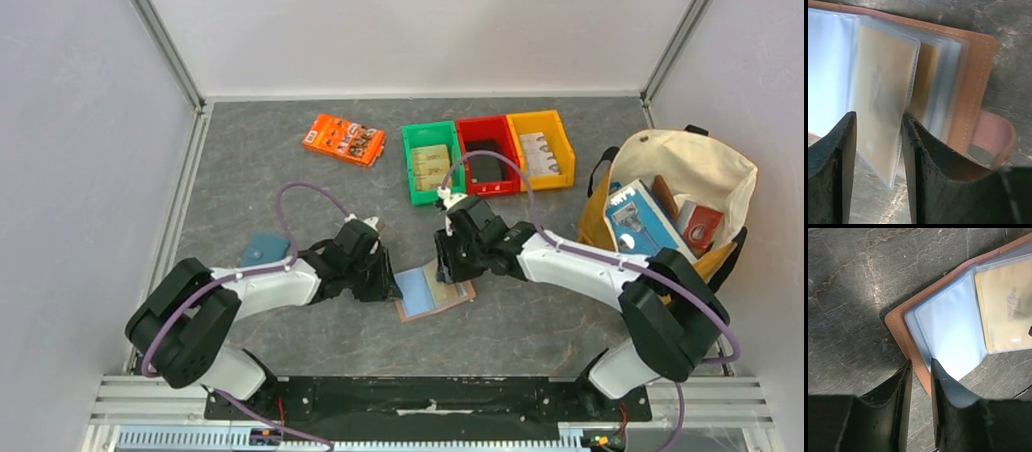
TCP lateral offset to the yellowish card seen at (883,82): 0.003 metres right
